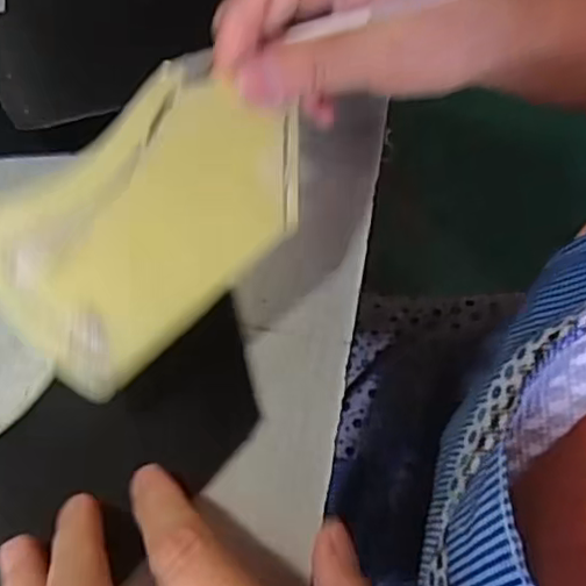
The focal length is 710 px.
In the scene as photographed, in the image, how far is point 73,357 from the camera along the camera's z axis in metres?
0.238

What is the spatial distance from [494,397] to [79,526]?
15.2 centimetres

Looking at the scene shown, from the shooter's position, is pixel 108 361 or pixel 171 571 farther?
pixel 108 361

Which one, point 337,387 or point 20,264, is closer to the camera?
point 20,264

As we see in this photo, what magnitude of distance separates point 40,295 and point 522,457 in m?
0.163

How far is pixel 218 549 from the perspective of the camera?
0.655ft

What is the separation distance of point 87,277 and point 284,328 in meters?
0.087

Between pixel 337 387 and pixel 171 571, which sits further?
pixel 337 387

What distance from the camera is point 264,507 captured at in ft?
0.830

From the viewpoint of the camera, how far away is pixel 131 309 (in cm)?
24.5

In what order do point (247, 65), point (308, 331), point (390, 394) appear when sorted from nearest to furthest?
1. point (247, 65)
2. point (308, 331)
3. point (390, 394)

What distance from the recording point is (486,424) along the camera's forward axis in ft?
0.880

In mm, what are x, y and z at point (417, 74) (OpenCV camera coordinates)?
(47, -84, 275)

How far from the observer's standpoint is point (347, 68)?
268mm

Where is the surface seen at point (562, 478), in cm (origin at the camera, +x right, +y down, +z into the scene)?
(8.1, 5.6, 23.3)

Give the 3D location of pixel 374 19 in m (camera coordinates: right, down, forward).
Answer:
(0.030, -0.101, 0.259)

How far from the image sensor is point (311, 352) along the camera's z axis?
286 mm

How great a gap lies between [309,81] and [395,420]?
0.219 m

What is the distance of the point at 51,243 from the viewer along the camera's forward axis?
23.2 centimetres

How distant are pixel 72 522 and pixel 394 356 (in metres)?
0.285

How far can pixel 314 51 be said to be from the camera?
0.874ft

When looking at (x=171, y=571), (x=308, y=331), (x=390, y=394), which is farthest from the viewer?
(x=390, y=394)

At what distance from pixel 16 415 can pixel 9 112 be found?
0.142m
